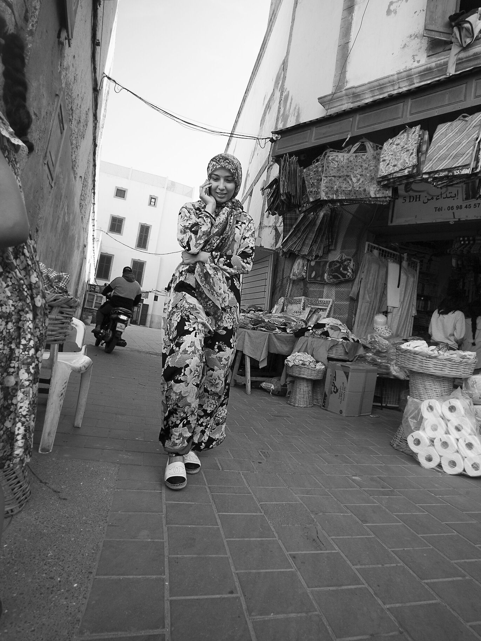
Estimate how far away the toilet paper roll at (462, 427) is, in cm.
340.8
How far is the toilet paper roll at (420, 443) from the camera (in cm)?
349.2
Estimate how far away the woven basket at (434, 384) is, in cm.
372.1
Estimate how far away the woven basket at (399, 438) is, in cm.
381.4
